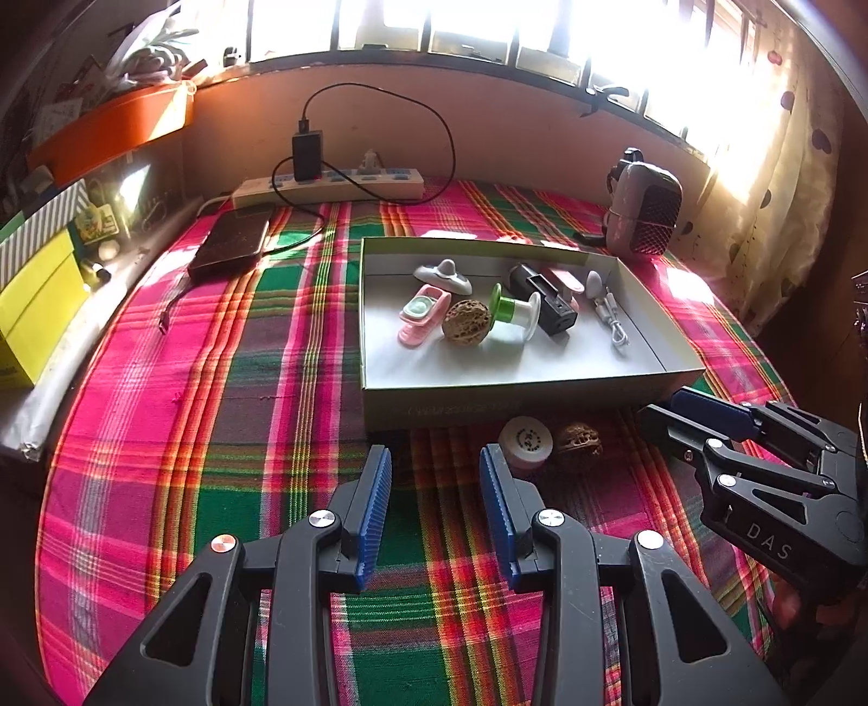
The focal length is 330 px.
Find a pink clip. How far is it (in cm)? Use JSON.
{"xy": [420, 315], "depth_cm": 19.8}
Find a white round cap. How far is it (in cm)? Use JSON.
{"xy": [525, 440], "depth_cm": 15.5}
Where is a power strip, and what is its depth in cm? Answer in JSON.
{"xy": [393, 182], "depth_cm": 37.3}
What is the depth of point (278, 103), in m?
0.345
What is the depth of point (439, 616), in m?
0.112
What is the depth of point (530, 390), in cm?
15.9
